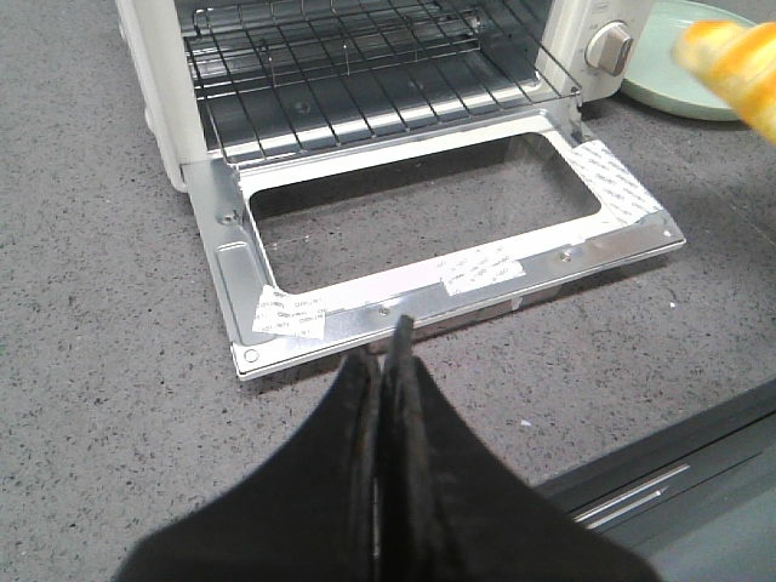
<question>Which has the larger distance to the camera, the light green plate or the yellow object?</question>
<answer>the light green plate</answer>
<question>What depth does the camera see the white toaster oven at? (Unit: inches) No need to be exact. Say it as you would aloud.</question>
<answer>sixteen inches</answer>
